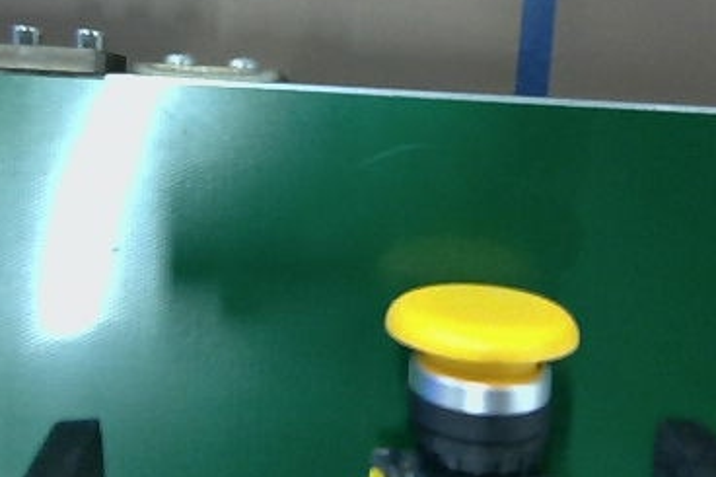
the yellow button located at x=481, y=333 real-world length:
4.3 centimetres.
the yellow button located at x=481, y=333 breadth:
2.1 centimetres.
